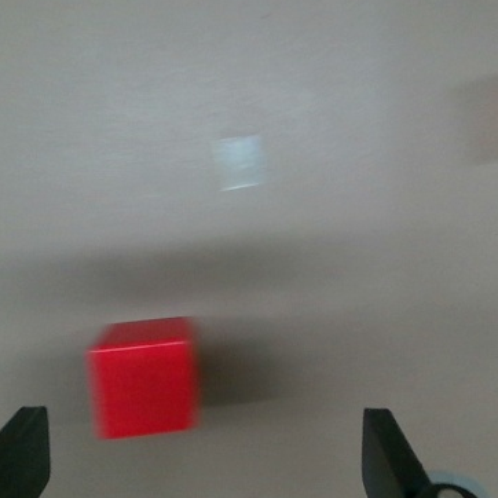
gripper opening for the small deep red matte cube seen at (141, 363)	2 in.
